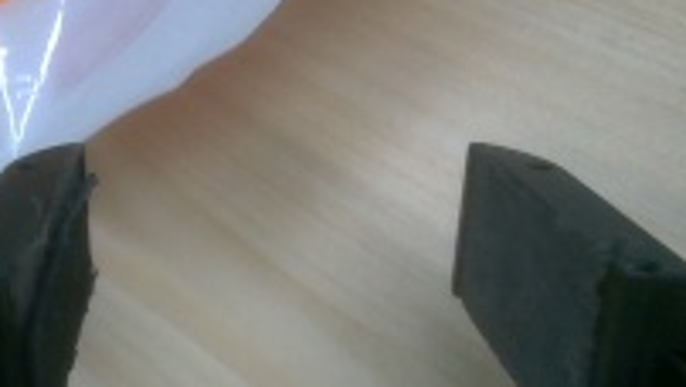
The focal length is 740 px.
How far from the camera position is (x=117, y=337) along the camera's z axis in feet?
0.47

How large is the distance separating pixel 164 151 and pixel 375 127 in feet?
0.15

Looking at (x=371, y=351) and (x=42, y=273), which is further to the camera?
(x=371, y=351)

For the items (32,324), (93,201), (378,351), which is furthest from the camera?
(93,201)

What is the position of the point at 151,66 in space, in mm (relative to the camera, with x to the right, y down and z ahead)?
(-37, -25, 138)

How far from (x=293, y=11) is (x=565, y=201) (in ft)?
0.31

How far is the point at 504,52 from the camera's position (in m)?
0.15

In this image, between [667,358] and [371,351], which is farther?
[371,351]

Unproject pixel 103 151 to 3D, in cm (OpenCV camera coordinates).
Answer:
(-5.4, -0.9, 15.9)

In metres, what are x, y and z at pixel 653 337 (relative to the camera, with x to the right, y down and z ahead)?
(0.028, 0.013, 0.076)

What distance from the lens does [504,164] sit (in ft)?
0.31

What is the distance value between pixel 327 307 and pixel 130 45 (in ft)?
0.21

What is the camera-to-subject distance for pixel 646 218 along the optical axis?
0.13 m

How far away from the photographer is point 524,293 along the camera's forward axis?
3.55 inches

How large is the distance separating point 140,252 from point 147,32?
45 mm

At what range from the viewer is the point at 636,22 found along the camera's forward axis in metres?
0.15

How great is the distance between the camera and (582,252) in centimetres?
7.9

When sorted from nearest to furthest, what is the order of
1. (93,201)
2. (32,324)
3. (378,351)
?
(32,324) → (378,351) → (93,201)

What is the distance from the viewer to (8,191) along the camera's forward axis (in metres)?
0.08

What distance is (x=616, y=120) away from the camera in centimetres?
14.1

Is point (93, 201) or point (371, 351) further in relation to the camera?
point (93, 201)

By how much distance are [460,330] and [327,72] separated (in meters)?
0.06
